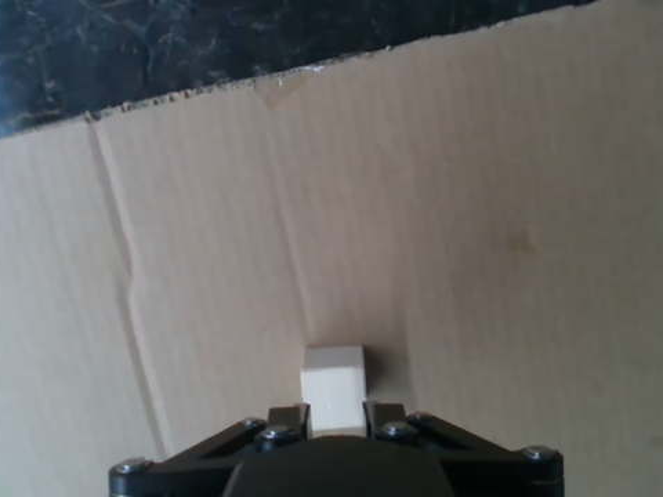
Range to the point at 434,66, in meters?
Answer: 0.294 metres
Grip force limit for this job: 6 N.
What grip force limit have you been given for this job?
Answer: The grip force limit for this job is 6 N.
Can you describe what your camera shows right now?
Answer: A small white block sits between the black fingers of my gripper at the bottom of the view. Beneath it is a creased sheet of brown cardboard that fills most of the picture. A dark, marbled surface shows beyond the cardboard's edge at the top.
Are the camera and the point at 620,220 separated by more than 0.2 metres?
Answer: Yes
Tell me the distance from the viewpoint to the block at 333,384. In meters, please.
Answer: 0.295 metres
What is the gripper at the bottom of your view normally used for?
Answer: It is normally used for grasping and holding objects so they can be moved.
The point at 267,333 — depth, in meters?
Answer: 0.320 metres
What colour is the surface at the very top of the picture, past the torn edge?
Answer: It is dark, a blackish blue with lighter streaks.
